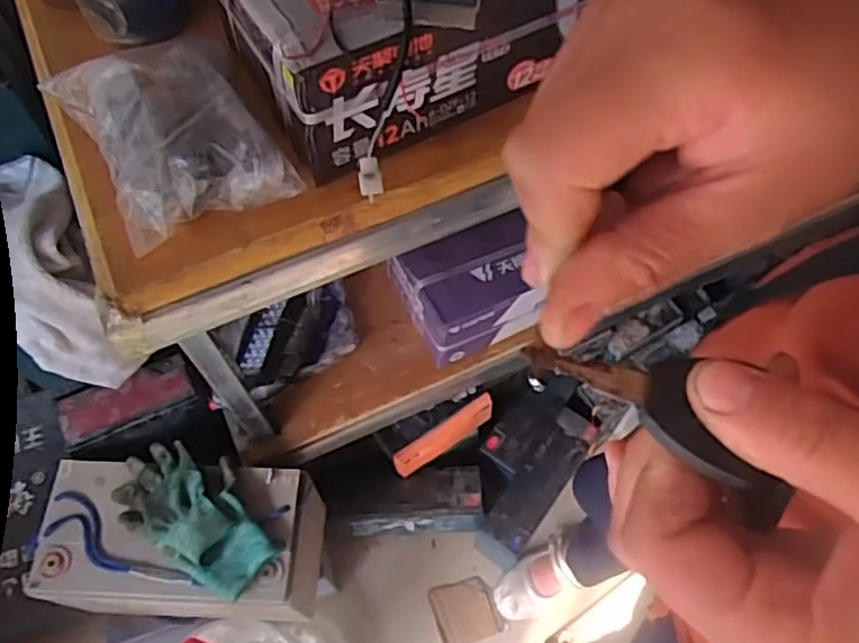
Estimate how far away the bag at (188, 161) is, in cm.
59.9
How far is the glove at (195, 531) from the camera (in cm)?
86.4
